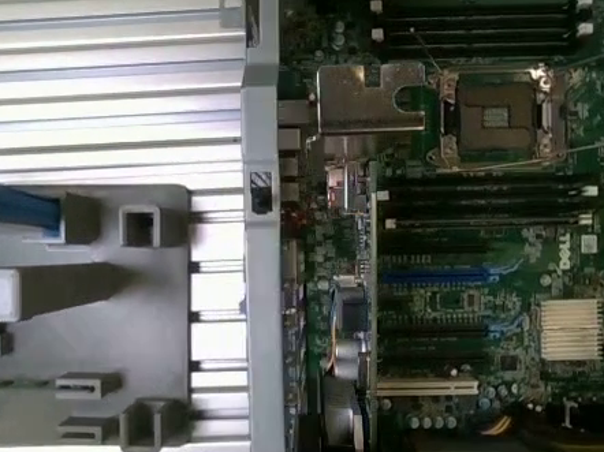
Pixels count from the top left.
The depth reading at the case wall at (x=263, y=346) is 0.249m.
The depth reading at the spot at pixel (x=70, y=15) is 0.444m.
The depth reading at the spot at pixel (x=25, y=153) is 0.439m.
